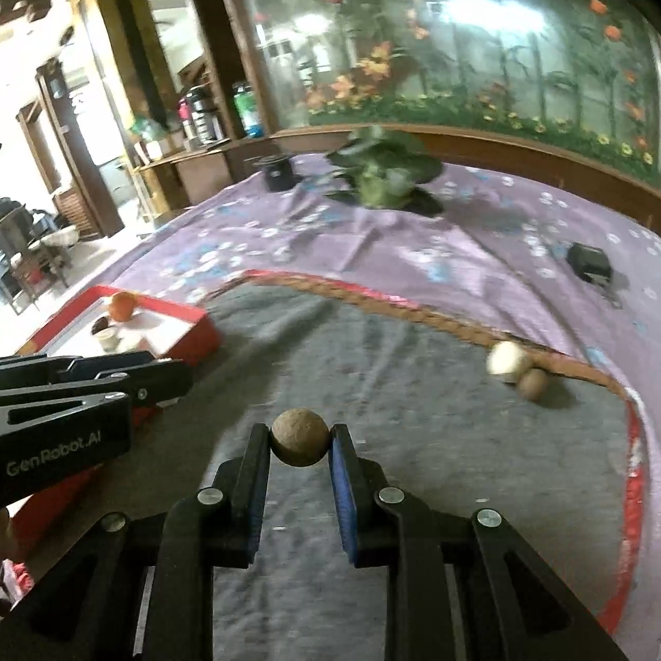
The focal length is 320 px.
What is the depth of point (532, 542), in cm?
11.2
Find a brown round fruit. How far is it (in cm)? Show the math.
Position in the image: (300, 435)
Opposite edges: (270, 437), (331, 437)
Span in the image = 331 − 270 = 61 px
Physical span ≈ 2.2 cm
Depth = focal length × physical span / span in the image = 320 × 2.2 / 61 = 11.5 cm
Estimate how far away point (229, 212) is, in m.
0.500
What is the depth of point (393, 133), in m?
0.314
